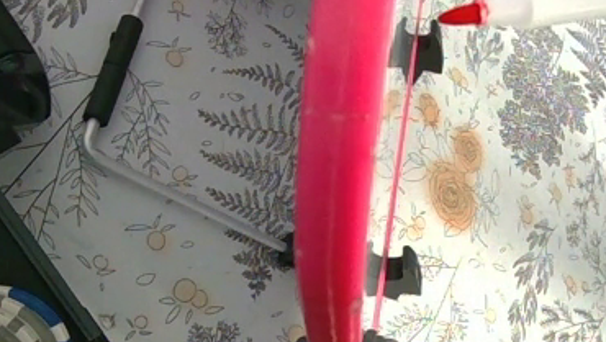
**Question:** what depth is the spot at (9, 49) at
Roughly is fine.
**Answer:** 26 cm

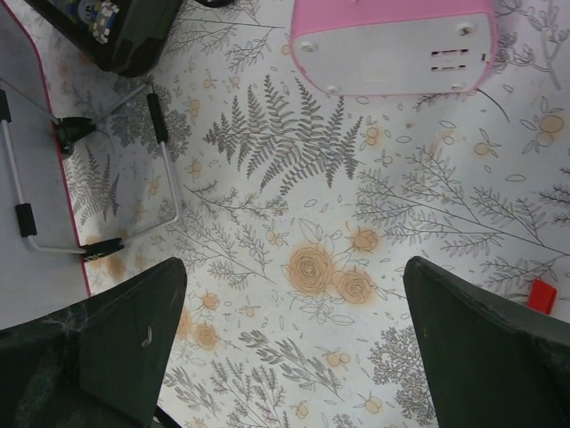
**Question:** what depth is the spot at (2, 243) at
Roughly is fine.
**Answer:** 30 cm

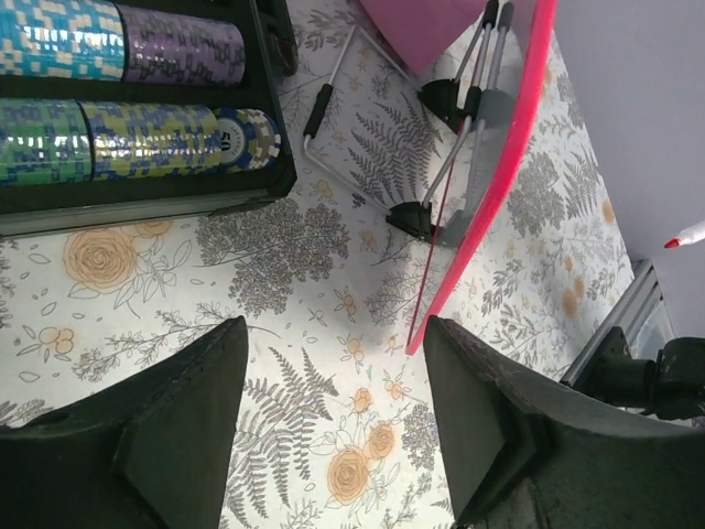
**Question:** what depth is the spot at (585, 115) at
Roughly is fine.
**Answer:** 80 cm

